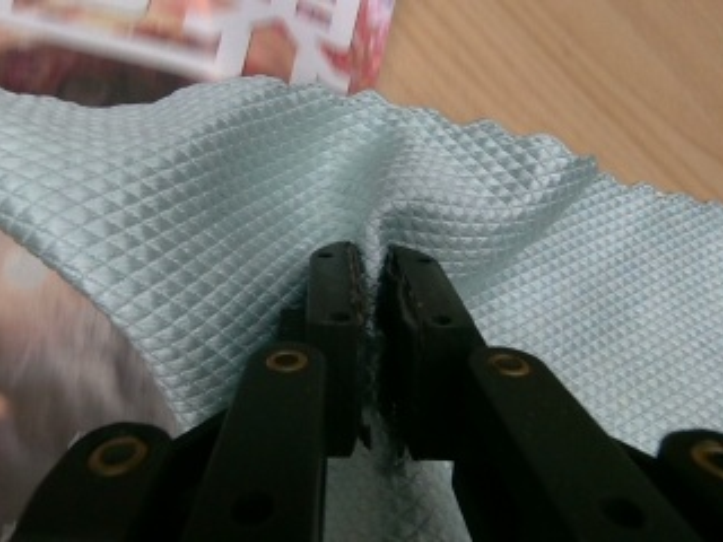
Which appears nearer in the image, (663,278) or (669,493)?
(669,493)

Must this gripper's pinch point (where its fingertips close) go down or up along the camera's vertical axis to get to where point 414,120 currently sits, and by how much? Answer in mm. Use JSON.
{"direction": "up", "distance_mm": 41}

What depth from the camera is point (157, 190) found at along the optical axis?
84mm

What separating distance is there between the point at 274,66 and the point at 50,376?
3.56 inches

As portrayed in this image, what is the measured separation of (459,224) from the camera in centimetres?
10.1

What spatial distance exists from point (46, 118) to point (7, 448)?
0.068 metres

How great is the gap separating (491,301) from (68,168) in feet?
0.280

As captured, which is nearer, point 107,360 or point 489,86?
point 107,360

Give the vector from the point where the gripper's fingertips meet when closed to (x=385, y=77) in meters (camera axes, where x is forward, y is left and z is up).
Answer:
(0.021, -0.005, 0.059)

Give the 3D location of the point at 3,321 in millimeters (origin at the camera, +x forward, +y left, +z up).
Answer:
(100, 77, -11)

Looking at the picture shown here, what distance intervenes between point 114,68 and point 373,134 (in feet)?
0.209

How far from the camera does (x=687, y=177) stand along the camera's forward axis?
0.158 meters

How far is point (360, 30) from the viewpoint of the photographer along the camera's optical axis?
13.3 cm

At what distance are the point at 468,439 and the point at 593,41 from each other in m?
0.138

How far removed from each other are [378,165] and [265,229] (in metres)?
0.028

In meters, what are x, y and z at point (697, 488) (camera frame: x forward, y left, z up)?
(0.054, -0.036, -0.023)

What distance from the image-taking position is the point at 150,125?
0.297 feet

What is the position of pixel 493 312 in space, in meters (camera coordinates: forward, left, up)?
(0.107, -0.028, -0.009)

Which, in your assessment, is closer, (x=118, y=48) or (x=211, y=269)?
(x=211, y=269)

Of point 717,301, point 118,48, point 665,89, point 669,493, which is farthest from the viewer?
point 665,89

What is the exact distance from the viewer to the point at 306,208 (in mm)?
98

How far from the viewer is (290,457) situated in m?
0.052

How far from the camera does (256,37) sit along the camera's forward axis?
12.4 centimetres

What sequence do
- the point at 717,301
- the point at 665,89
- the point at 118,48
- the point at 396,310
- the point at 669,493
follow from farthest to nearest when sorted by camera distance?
the point at 665,89 > the point at 717,301 > the point at 118,48 > the point at 396,310 > the point at 669,493

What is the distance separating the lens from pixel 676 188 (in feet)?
0.512

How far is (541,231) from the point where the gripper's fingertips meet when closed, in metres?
0.042

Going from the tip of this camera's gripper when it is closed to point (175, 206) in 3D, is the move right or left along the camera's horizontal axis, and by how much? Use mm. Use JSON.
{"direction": "left", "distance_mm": 34}
